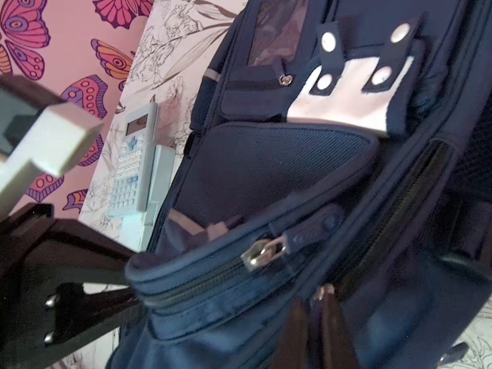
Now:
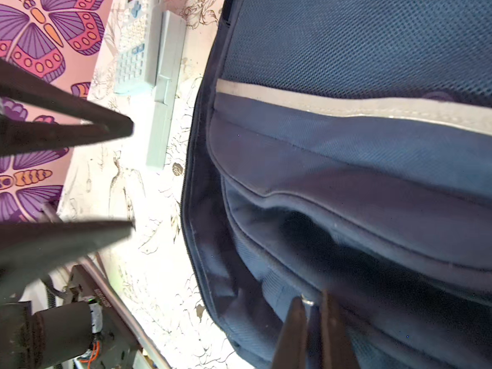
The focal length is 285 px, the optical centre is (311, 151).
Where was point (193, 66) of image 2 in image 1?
hidden
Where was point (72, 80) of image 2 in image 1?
[68, 190]
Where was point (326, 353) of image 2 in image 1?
on the gripper
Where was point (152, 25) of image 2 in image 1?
[146, 159]
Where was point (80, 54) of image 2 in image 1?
[79, 165]
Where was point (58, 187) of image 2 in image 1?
hidden
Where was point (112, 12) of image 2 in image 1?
[111, 131]
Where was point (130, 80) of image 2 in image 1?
[123, 207]
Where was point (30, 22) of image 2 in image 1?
hidden
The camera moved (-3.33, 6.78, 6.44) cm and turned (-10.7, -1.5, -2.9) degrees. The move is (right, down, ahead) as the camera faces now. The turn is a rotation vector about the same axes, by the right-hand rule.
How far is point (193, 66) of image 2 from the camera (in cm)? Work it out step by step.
Match in image 1: hidden, so can't triangulate
Depth ≈ 36.0 cm
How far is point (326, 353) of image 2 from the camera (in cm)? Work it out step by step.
Match in image 1: it moves with the camera, so can't triangulate
Depth ≈ 7.0 cm
